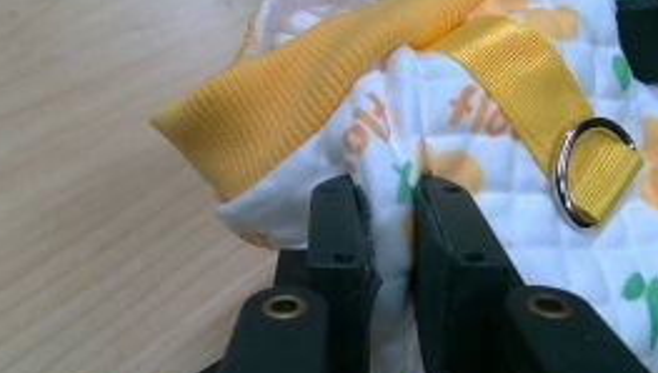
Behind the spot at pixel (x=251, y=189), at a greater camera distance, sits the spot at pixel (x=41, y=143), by 14.1 centimeters.
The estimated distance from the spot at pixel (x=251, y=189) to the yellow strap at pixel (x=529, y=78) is 5.7 centimeters.
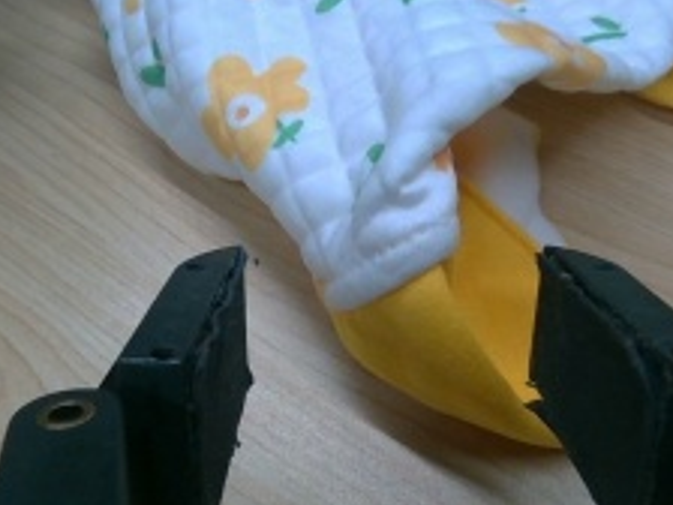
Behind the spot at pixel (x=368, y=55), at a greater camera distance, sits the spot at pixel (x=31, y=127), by 6.9 centimeters.
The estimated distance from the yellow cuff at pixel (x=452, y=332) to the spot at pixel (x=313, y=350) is 5.8 centimeters.
